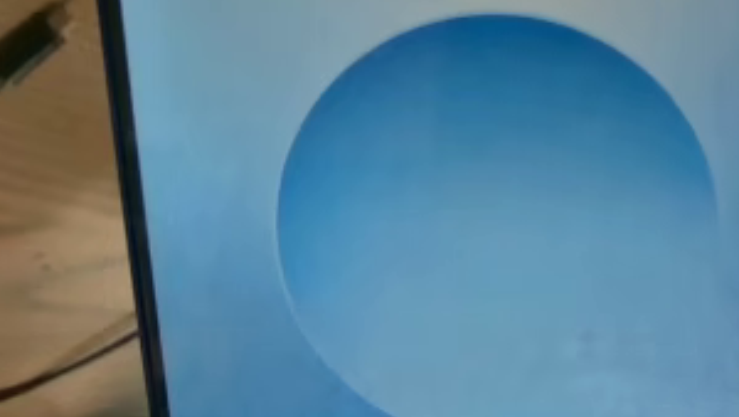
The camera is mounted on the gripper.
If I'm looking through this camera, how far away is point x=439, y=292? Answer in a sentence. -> I'd say 0.082 m.
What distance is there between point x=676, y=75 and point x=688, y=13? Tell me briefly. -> Estimated: 0.006 m.
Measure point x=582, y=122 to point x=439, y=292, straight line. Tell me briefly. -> About 0.022 m, straight-line.
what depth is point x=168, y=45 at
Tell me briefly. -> About 0.079 m from the camera.
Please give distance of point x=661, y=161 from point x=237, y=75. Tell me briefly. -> Around 0.041 m, point to point.
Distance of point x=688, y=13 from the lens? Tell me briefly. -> Approximately 0.070 m.
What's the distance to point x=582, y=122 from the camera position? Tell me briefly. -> Close to 0.075 m.
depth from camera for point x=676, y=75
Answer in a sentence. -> The camera is 0.072 m from point x=676, y=75.
